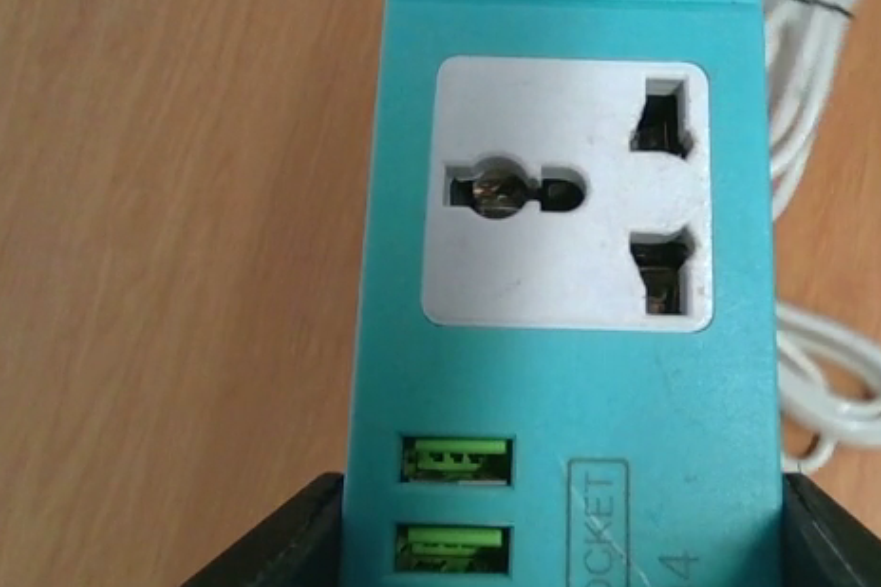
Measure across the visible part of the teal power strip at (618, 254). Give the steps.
Real span ≈ 4.7 cm
Edge pixels: (365, 254), (769, 254)
Span in the image = 769 − 365 = 404 px
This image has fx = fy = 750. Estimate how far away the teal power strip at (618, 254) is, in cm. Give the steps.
Distance from the camera = focal length × real span / span in the image = 750 × 4.7 / 404 = 8.7 cm
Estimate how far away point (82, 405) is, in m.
0.407
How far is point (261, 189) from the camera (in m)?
0.406
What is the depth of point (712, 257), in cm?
8.6
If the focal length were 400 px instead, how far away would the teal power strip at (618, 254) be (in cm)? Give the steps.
Distance from the camera = focal length × real span / span in the image = 400 × 4.7 / 404 = 4.7 cm
